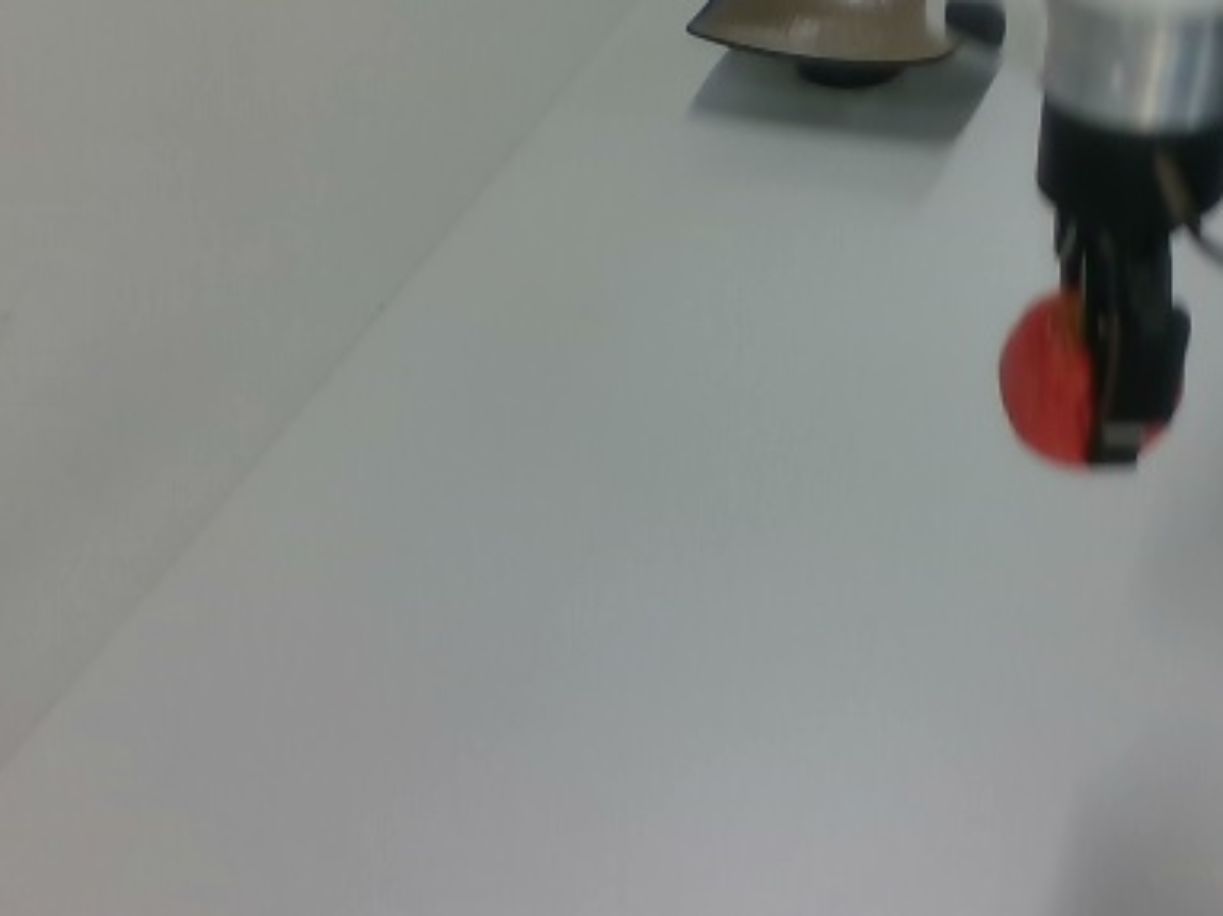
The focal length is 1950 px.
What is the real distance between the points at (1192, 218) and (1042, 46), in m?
0.093
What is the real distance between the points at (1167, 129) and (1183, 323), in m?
0.075
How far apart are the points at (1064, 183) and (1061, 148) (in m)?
0.015
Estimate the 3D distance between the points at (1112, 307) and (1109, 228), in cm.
4.2
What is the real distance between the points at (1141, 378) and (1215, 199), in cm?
7.5
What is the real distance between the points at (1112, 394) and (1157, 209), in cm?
7.6
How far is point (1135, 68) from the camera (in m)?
0.705
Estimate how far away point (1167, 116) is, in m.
0.715
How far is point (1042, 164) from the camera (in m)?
0.775
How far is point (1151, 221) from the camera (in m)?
0.753
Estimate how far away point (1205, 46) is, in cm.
69.7
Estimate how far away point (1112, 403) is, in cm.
77.5
